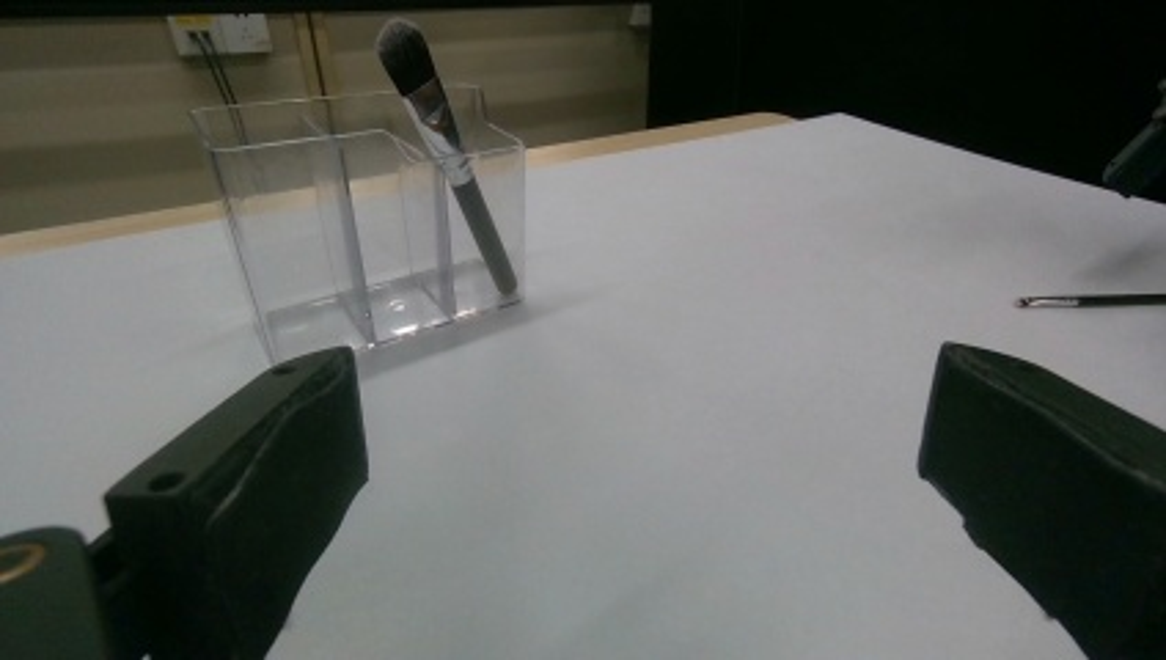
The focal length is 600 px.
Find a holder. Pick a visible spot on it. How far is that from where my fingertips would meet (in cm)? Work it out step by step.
Where the fingertips would meet: at (634, 369), depth: about 11.4 cm
Holder: at (367, 270), depth: about 25.8 cm
Forward = object depth - fingertip depth = 25.8 - 11.4 = 14.4 cm
Right of the fingertips: about -10.3 cm
Down from the fingertips: about -3.3 cm
Total distance = sqrt(forward^2 + right^2 + down^2) = sqrt(14.4^2 + (-10.3)^2 + (-3.3)^2) = 18.0 cm
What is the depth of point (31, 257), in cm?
33.9
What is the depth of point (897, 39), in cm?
112.3
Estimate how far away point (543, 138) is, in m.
1.819
